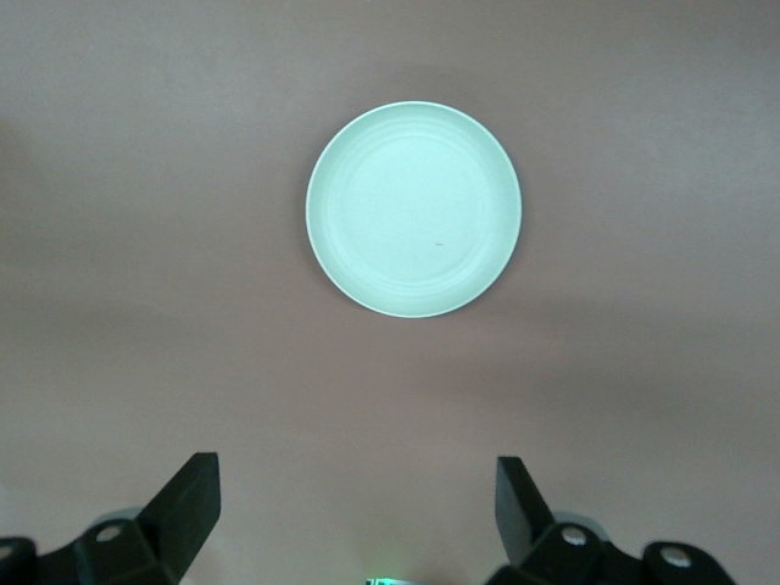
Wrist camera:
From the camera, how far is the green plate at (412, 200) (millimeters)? Looks like 512 millimeters.
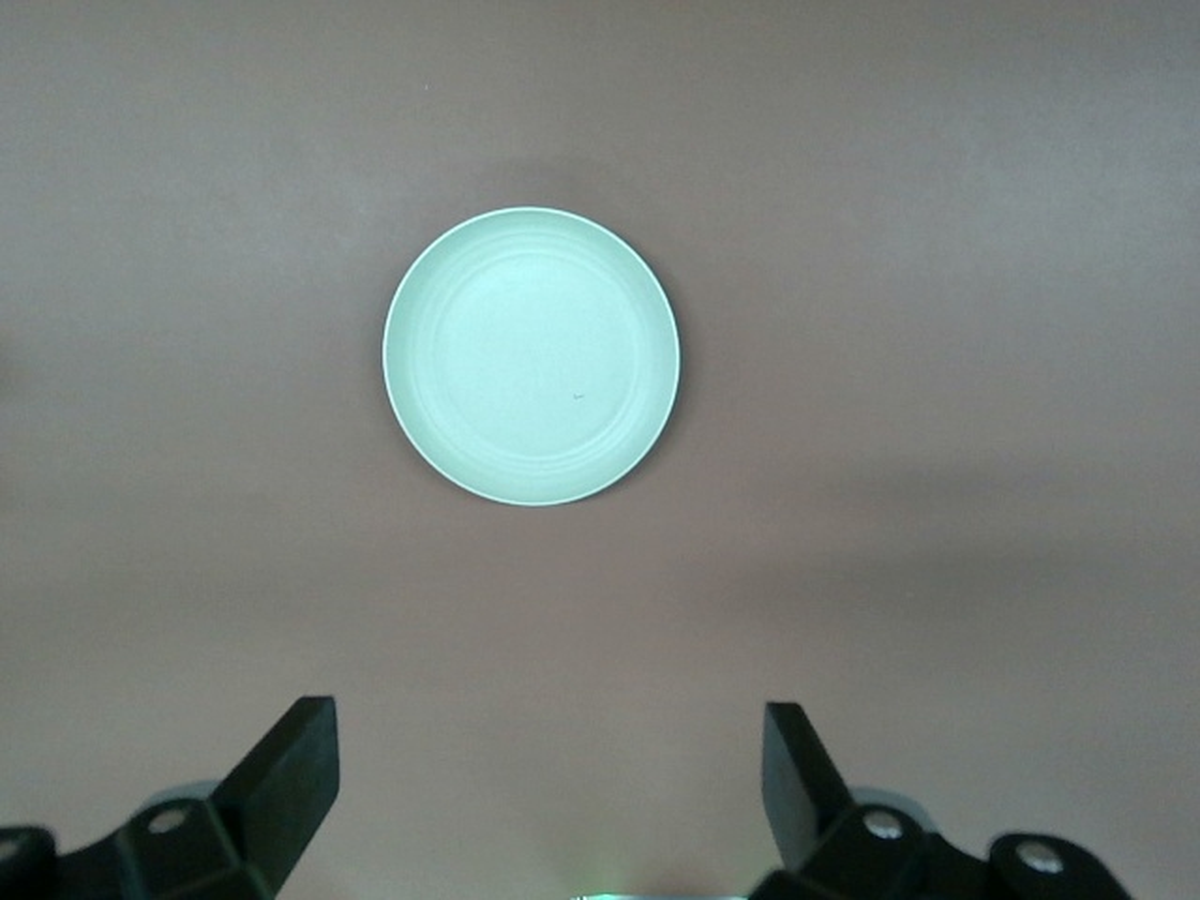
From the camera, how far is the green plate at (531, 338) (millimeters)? Looks like 569 millimeters.
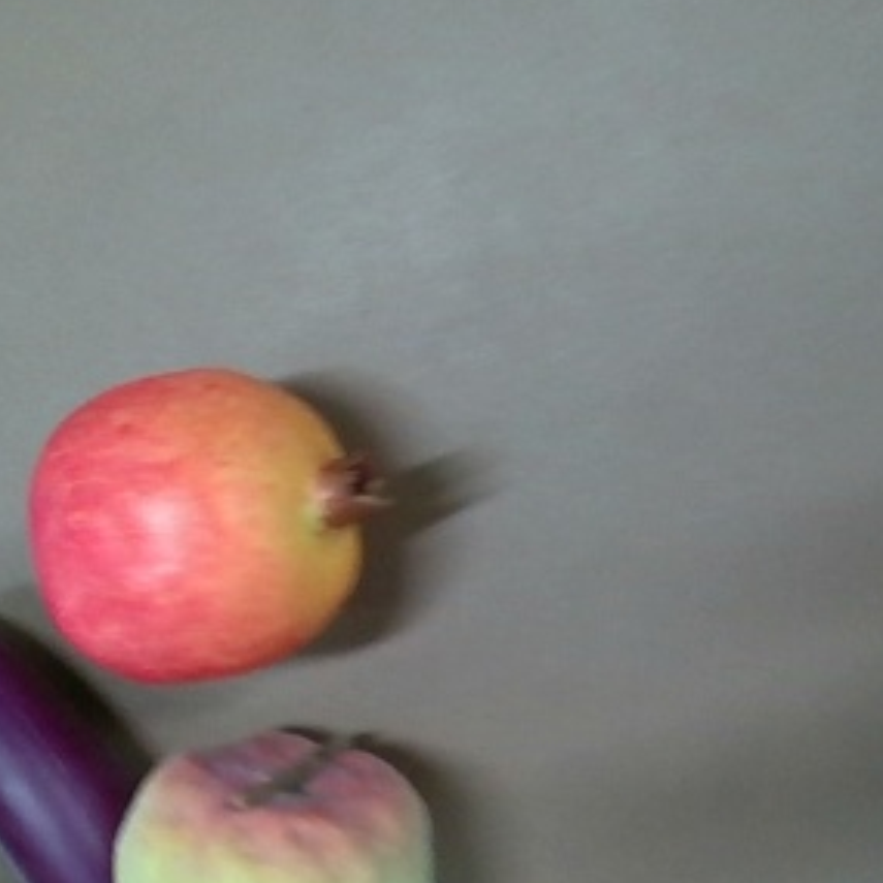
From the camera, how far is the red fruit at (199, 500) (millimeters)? Looks like 273 millimeters.
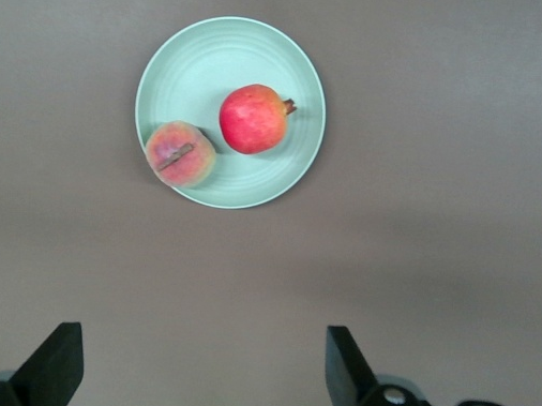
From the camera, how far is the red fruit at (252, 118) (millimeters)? Looks like 436 millimeters.
